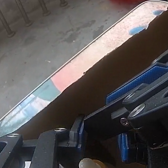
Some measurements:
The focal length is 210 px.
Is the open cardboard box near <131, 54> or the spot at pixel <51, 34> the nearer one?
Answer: the open cardboard box near <131, 54>
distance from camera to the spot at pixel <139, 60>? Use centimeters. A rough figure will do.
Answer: 19 centimeters
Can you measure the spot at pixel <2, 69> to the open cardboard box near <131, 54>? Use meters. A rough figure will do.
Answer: 1.10 meters
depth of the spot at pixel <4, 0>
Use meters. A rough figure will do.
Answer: 1.23 meters
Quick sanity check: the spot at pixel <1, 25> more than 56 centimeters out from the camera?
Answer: yes
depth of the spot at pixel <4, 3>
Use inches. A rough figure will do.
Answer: 49 inches
